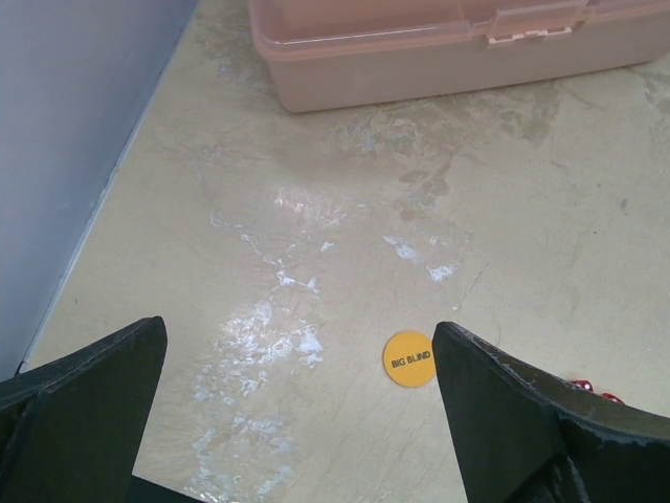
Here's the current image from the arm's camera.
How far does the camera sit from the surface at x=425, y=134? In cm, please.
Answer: 45.3 centimetres.
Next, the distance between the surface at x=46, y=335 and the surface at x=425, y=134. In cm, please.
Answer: 40.3 centimetres.
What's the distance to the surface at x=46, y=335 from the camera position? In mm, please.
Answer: 396 millimetres.
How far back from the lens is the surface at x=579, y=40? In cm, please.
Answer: 39.6 centimetres.
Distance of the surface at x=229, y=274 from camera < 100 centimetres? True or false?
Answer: True.
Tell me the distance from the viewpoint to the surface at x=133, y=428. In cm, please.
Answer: 12.0 centimetres.
